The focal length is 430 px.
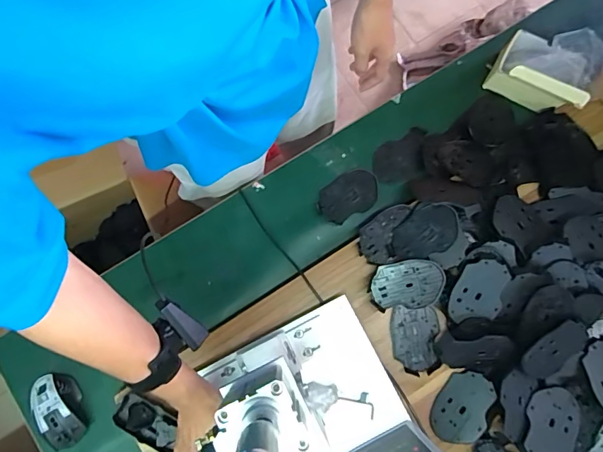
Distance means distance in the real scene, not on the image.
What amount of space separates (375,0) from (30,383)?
758 millimetres

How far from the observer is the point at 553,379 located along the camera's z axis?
27.16 inches

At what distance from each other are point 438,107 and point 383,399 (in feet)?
1.676

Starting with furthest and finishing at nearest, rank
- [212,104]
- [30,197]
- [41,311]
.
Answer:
[212,104]
[41,311]
[30,197]

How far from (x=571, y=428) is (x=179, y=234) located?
0.676m

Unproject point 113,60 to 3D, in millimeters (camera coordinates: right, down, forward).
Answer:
(-126, -111, 286)

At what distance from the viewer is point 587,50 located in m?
0.685

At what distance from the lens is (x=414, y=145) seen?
779mm

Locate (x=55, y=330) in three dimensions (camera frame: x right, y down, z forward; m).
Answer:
(-0.216, 0.092, 0.372)

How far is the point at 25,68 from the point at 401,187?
0.614m

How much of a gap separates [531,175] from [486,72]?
0.708ft

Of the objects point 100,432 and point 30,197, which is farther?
point 100,432

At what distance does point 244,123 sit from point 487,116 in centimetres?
46.5

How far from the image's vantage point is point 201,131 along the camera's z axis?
0.492m

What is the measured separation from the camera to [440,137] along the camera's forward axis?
30.59 inches

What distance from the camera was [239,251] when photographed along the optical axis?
0.731 m

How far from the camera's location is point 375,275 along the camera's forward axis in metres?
0.693

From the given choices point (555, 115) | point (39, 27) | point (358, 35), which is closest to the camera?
point (39, 27)

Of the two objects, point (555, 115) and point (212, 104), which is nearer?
point (212, 104)

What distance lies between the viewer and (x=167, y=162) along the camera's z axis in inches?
21.50

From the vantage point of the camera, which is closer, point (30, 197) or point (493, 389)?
point (30, 197)

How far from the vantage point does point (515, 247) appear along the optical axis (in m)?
0.686

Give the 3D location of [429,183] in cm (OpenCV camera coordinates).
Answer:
(21.8, -7.3, 75.2)
